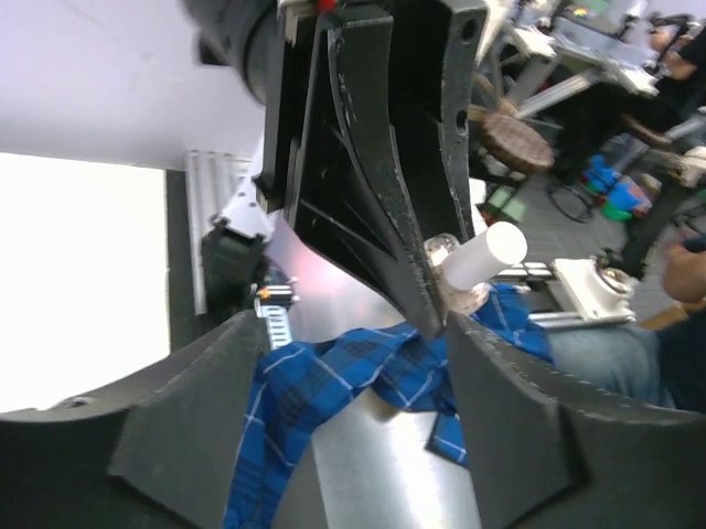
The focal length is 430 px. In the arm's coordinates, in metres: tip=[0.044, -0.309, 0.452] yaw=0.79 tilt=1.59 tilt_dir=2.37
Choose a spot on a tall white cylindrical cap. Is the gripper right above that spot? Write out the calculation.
Tall white cylindrical cap: at (499, 248)
Spot straight below the gripper: below the image
Gap right in the image ≈ 0.040 m
Gap up in the image ≈ 0.017 m
Image right, in the arm's axes = (cos(yaw), sin(yaw)) = (cos(0.79), sin(0.79)) = (0.704, 0.710)
Image up, in the arm's axes = (-sin(yaw), cos(yaw)) = (-0.710, 0.704)
Move = gap right · image right + gap up · image up = 0.040 · (0.704, 0.710) + 0.017 · (-0.710, 0.704) = (0.016, 0.040) m
Target = tip + move = (0.044, -0.309) + (0.016, 0.040) = (0.060, -0.269) m
Distance to move = √(0.016² + 0.040²) = 0.043 m
Lined up (within 0.02 m)? 0.043 ≥ 0.02, so no
